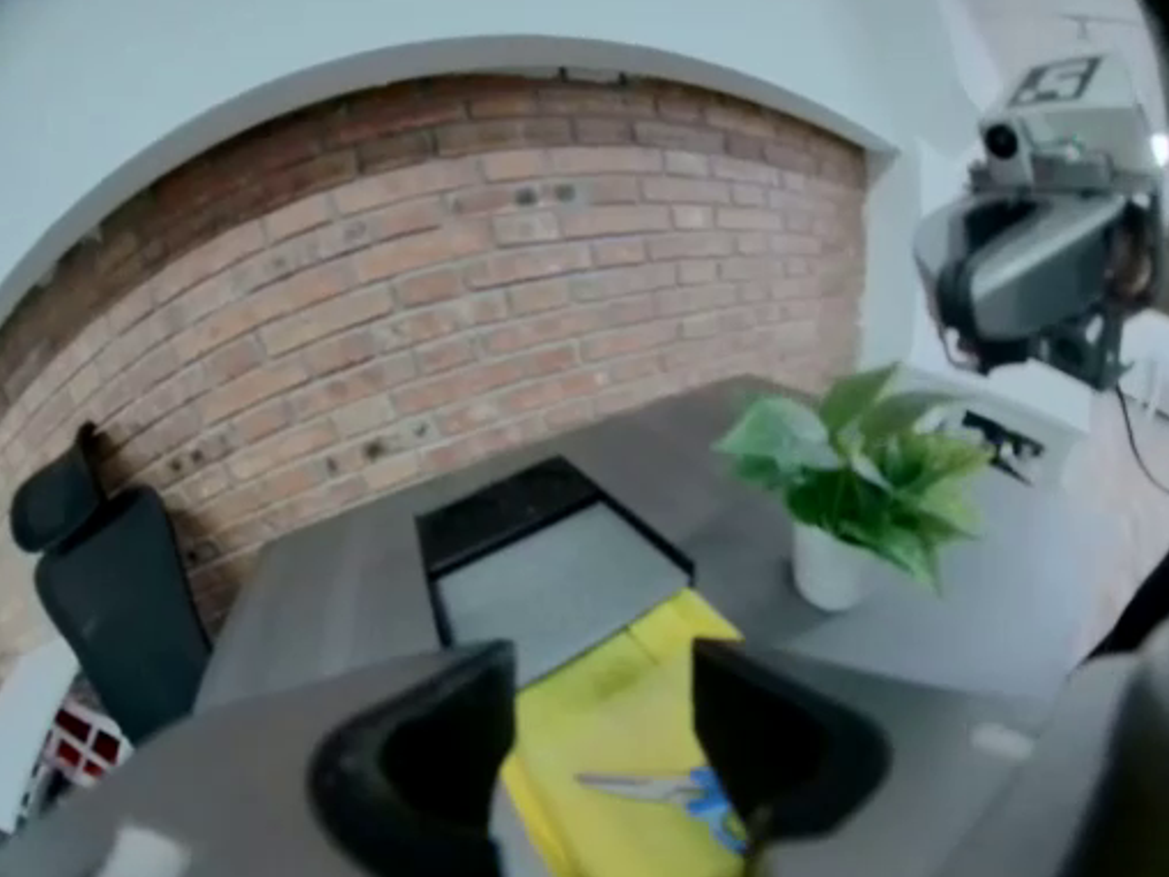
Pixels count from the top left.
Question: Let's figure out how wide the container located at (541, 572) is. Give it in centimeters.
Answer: 21.1 cm.

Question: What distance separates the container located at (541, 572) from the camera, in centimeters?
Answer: 30.5 cm.

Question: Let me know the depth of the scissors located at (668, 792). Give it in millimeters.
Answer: 170 mm.

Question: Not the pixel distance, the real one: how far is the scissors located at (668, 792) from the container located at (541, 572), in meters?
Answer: 0.199 m.

